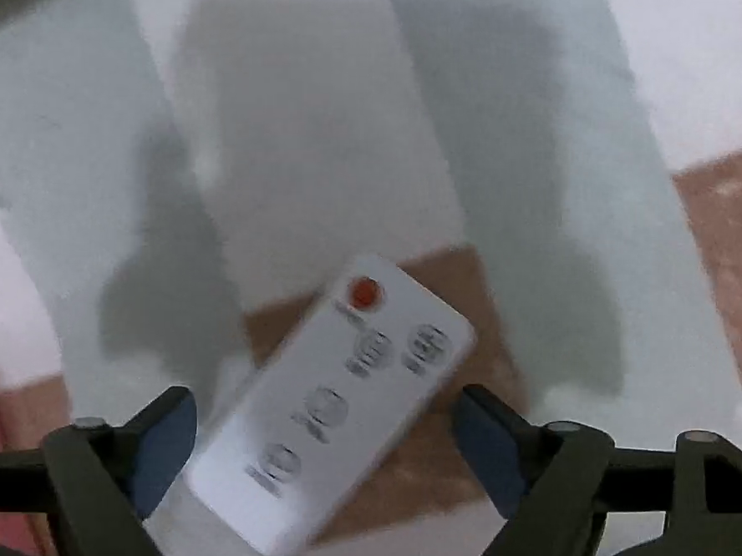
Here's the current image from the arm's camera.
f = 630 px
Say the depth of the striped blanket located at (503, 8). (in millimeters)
~161 millimeters.
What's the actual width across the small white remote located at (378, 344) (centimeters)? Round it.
~4 centimeters.
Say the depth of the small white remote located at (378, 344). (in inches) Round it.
~6 inches.
